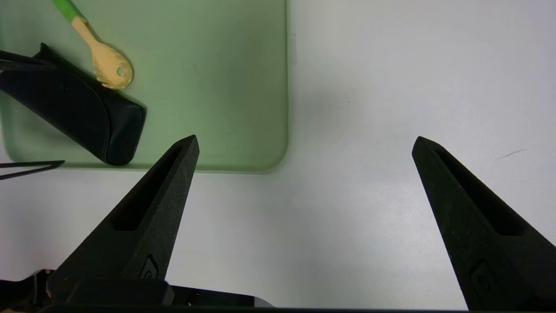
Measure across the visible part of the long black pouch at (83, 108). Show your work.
True size ≈ 14.8 cm
Endpoints: (24, 70), (137, 143)
Size in the image = √((137 - 24)² + (143 - 70)²) = 135 px
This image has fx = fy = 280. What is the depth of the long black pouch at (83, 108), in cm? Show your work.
Depth = focal length × true size / size in the image = 280 × 14.8 / 135 = 30.7 cm
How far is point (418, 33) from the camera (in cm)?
25.8
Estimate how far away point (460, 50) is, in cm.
25.1
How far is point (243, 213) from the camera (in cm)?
31.2
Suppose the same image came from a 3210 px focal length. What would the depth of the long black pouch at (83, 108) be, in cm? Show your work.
Depth = focal length × true size / size in the image = 3210 × 14.8 / 135 = 351.9 cm
